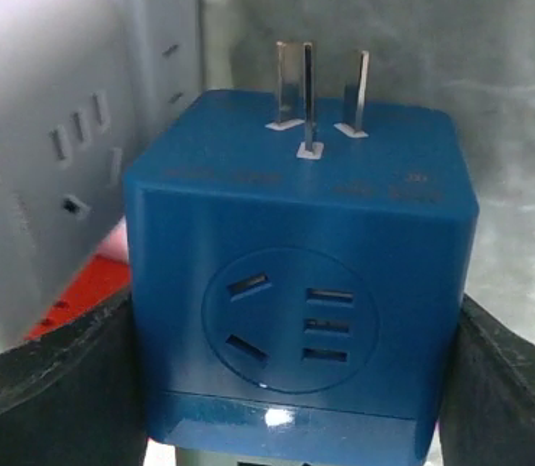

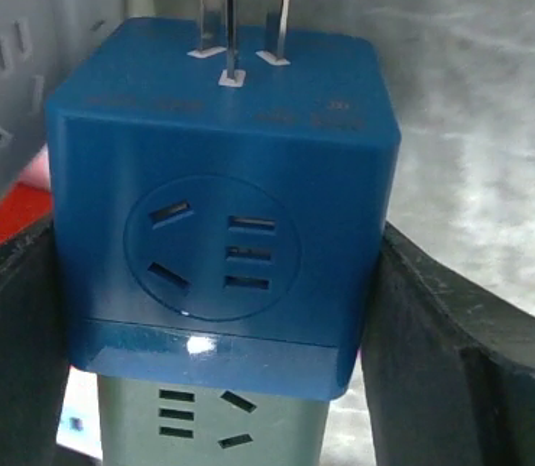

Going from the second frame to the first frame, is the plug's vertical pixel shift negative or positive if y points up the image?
Negative
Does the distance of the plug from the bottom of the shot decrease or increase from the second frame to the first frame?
Decrease
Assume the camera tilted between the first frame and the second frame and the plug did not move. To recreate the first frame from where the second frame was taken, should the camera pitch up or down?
Up
